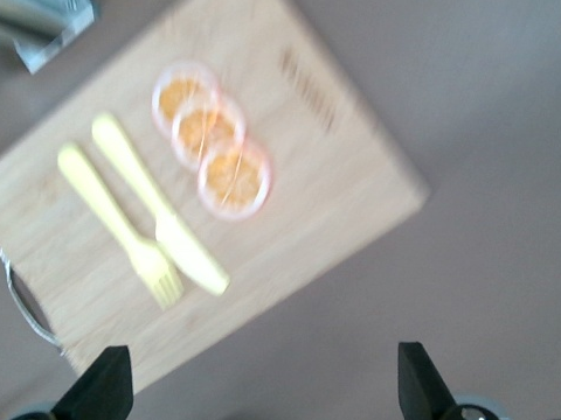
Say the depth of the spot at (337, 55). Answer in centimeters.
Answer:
34.4 centimeters
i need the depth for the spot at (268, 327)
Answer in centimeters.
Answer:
37.2 centimeters
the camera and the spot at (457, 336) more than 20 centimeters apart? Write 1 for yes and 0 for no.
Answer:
1
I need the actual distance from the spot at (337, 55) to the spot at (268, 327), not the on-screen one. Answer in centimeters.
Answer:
22.4 centimeters
